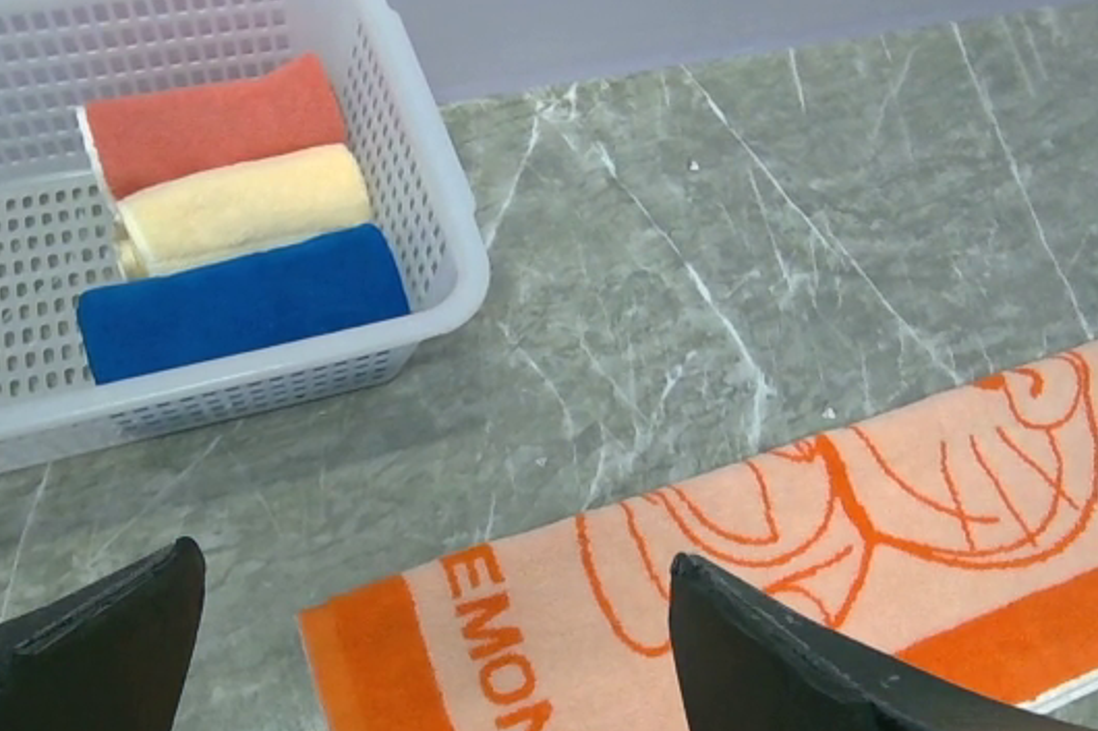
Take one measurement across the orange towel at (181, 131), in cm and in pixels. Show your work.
True size ≈ 13.5 cm
Edges: (89, 155), (332, 93)
Apparent size = √((332 - 89)² + (155 - 93)²) = 251 px
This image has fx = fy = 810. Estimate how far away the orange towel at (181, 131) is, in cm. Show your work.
Distance from the camera = focal length · true size / apparent size = 810 · 13.5 / 251 = 43.6 cm
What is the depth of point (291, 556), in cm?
41.5
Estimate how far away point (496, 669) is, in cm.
39.1
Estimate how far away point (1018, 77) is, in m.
0.616
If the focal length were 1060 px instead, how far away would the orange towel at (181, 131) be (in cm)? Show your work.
Distance from the camera = focal length · true size / apparent size = 1060 · 13.5 / 251 = 57.0 cm
